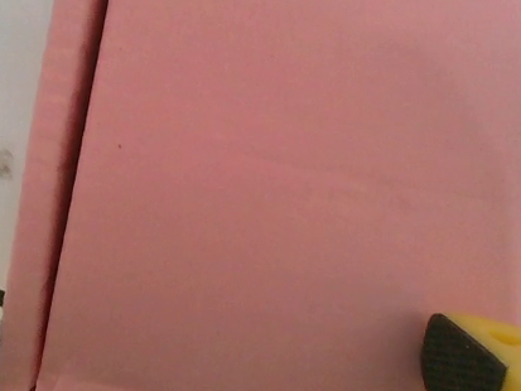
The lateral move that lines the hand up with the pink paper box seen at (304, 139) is 0.7 in right.
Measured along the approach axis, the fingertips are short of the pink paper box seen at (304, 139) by 0.4 in.
